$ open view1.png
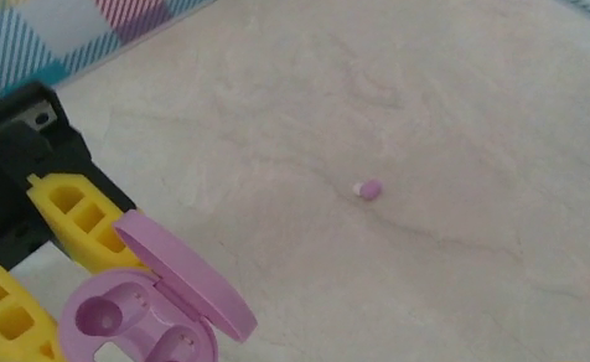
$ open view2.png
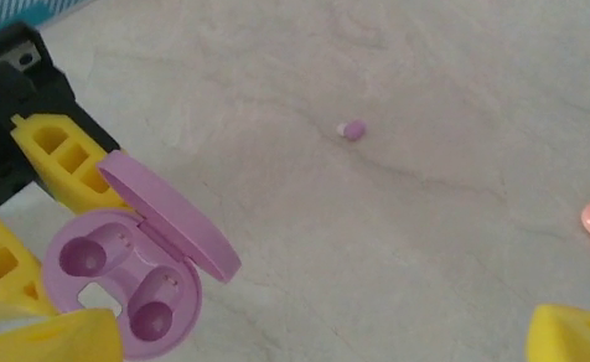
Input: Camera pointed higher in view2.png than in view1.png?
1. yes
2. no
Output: 2
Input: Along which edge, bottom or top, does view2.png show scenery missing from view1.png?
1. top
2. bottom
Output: 2
